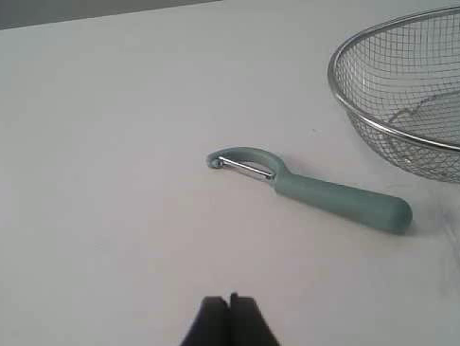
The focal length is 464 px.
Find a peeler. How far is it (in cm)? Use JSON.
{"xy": [318, 189], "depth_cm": 32.5}
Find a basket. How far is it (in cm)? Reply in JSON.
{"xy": [365, 124], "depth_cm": 35.0}
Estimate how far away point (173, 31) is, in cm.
61.4
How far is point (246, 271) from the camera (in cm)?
29.6
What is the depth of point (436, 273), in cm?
28.4
